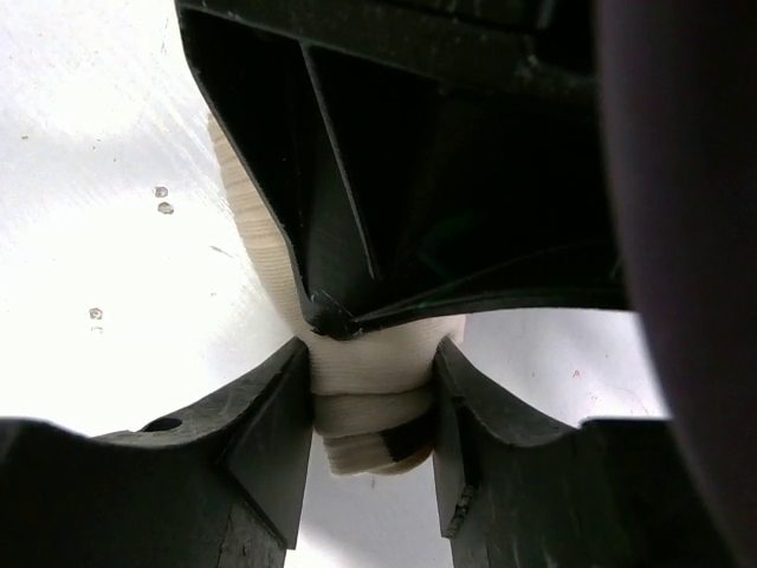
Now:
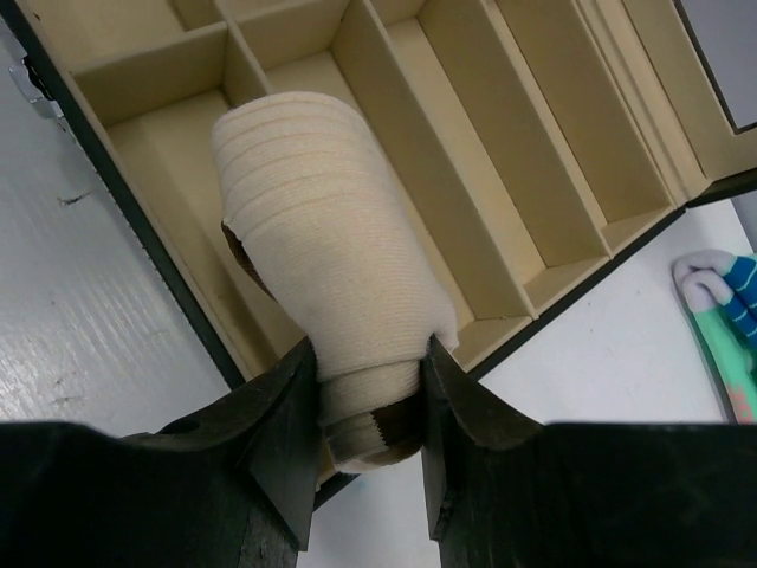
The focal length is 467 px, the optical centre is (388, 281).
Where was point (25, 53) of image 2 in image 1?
out of view
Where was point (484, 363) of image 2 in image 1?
out of view
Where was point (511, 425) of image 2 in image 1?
on the gripper
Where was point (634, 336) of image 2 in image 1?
out of view
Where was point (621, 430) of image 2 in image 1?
on the gripper
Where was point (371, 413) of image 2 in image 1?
moved
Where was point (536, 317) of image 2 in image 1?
out of view
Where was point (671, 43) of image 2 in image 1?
out of view
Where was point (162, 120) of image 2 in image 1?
out of view
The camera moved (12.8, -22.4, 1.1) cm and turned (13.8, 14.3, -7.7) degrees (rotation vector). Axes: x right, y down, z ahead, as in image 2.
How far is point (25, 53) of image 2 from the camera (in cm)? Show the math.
Same point in image 1: out of view, so can't triangulate
Estimated depth ≈ 14.5 cm
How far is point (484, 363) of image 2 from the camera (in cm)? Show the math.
Same point in image 1: out of view, so can't triangulate
Estimated depth ≈ 19.6 cm
